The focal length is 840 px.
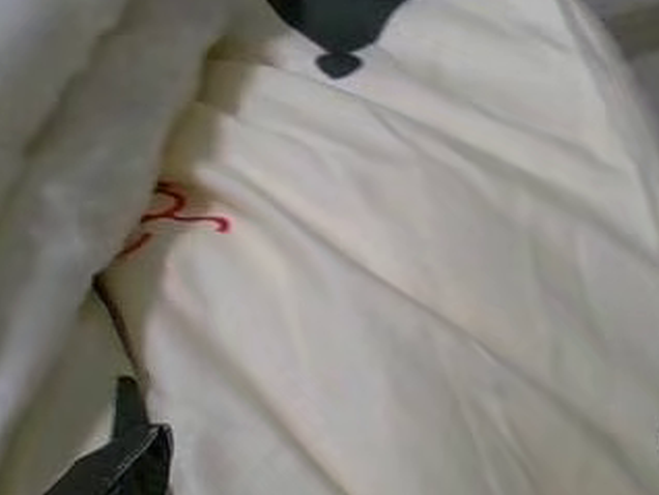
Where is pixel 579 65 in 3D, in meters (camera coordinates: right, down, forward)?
(0.087, -0.063, 0.303)

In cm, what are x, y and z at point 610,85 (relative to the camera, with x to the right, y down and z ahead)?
(9.5, -5.4, 29.4)

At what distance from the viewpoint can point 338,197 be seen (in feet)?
0.886

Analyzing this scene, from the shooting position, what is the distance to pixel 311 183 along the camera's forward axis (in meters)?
0.276

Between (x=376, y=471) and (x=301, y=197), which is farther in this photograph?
(x=301, y=197)

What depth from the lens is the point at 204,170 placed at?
29.1 centimetres

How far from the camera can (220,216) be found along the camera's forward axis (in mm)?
276

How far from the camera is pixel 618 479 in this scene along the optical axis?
21.4 cm

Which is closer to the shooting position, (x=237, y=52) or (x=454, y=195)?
(x=454, y=195)

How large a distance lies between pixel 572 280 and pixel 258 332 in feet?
0.302

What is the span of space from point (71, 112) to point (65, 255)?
0.156 feet

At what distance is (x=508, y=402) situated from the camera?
22.2 centimetres

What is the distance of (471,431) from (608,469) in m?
0.037

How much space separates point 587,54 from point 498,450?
0.159 metres

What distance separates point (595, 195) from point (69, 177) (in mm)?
158

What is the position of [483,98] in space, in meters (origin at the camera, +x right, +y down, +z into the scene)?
(0.054, -0.052, 0.305)

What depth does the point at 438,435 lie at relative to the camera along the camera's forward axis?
0.215 meters

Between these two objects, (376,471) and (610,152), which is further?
(610,152)

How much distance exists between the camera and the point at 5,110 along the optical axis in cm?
22.6

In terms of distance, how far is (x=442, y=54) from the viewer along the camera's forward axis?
0.328 m

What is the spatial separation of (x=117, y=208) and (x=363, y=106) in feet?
0.317
